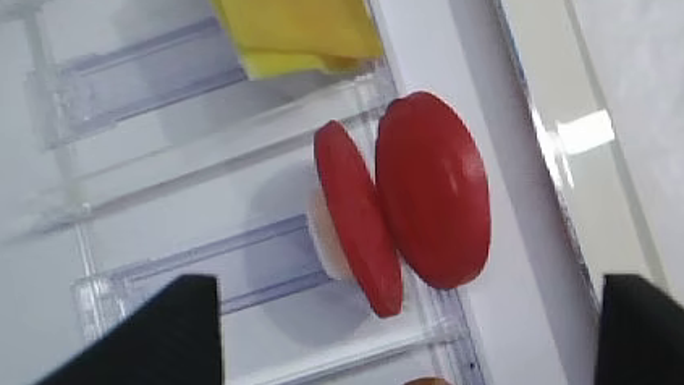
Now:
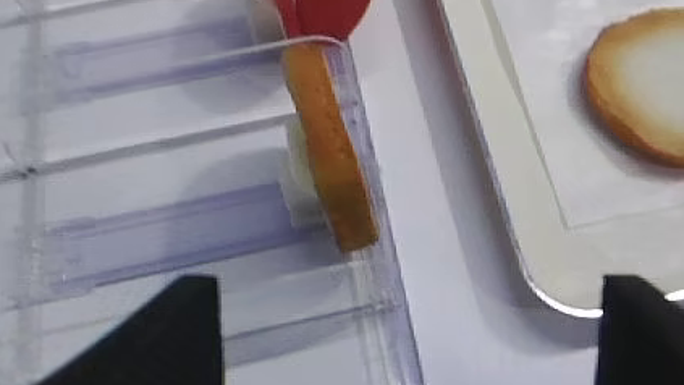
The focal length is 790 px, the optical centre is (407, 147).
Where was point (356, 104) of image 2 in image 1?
[468, 336]
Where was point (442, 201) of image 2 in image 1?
out of view
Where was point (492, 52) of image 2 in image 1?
[635, 252]
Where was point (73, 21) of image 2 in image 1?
[120, 221]
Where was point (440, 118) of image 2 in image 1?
[574, 349]
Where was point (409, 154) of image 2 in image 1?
out of view
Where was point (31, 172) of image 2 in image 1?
out of view
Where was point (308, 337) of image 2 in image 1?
out of view
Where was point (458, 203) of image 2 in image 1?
out of view
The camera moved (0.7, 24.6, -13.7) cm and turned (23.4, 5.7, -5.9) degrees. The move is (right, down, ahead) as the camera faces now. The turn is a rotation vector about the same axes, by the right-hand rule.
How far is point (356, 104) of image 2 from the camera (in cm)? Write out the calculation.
Same point in image 1: (468, 336)
Lens distortion: small
With the camera's turn undone = (468, 336) rotated by (-23.4, -5.7, 5.9) degrees = (350, 741)
Disparity in y = 741 - 104 = 637 px
Pixels from centre = 741 - 147 = 594 px
Depth = (focal length * move down - pixels from centre * move ahead) / disparity = (790 * 24.6 - 594 * (-13.7)) / 637 = (19434 - (-8137.8)) / 637 = 27571.8 / 637 = 43.3 cm
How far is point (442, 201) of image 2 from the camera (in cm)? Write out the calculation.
Same point in image 1: out of view, so can't triangulate
Estimated depth: about 40.5 cm
